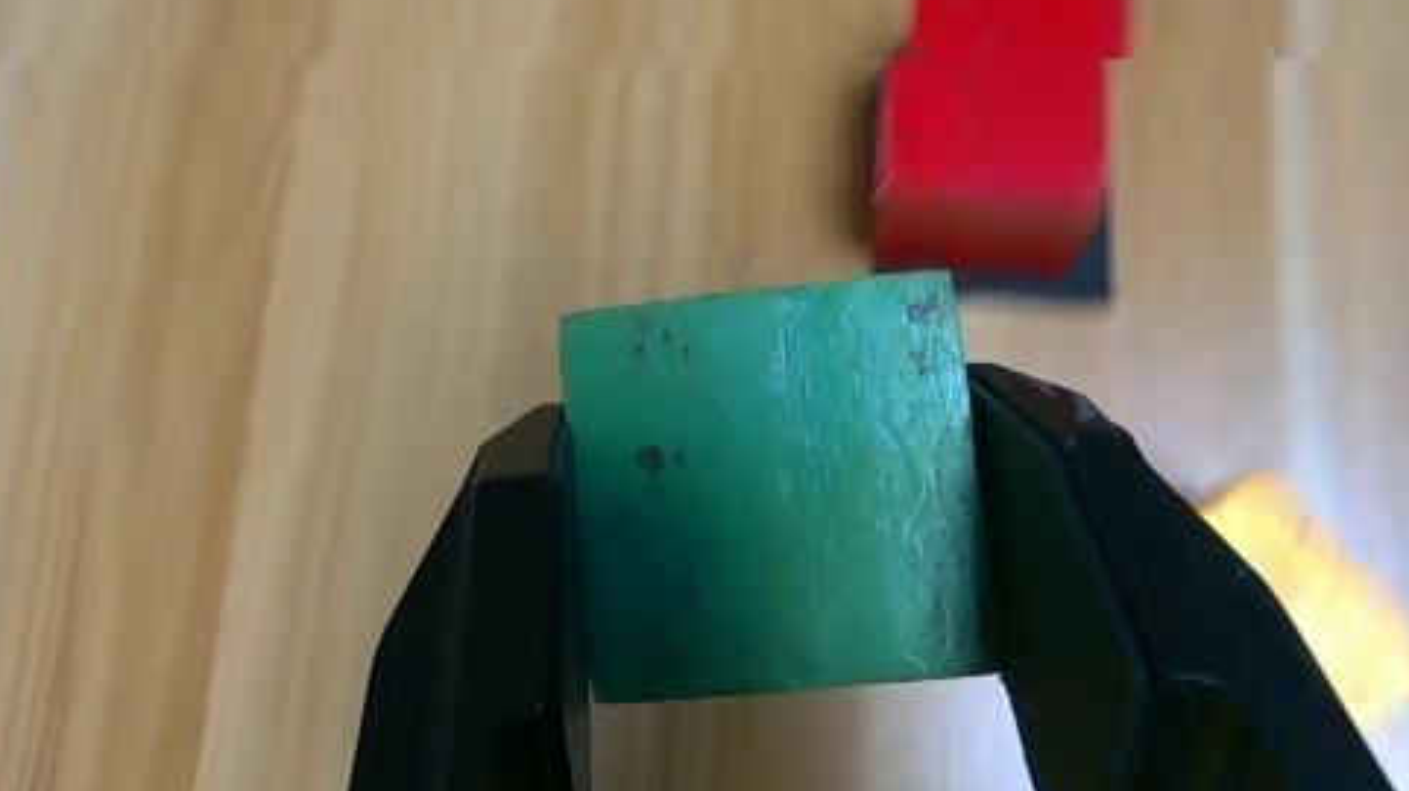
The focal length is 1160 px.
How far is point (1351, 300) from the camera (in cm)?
23.1
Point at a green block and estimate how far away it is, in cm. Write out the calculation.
Pixel: (771, 440)
Edge pixels: (756, 295), (795, 689)
Apparent span = √((795 - 756)² + (689 - 295)²) = 396 px
Real span ≈ 4.0 cm
Depth = focal length × real span / apparent span = 1160 × 4.0 / 396 = 11.7 cm
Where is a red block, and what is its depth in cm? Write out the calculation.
Pixel: (991, 104)
Edge pixels: (881, 116), (1106, 129)
Apparent span = √((1106 - 881)² + (129 - 116)²) = 225 px
Real span ≈ 4.0 cm
Depth = focal length × real span / apparent span = 1160 × 4.0 / 225 = 20.6 cm
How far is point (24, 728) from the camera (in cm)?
26.1
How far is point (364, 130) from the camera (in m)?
0.285
